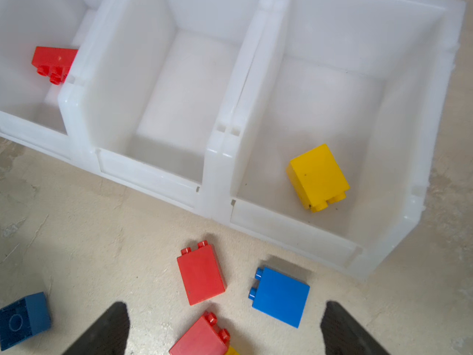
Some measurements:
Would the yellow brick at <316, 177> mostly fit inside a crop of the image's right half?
Yes
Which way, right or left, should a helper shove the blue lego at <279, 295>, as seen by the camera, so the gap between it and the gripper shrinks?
Left
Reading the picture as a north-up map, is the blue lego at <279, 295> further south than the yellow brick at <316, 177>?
Yes
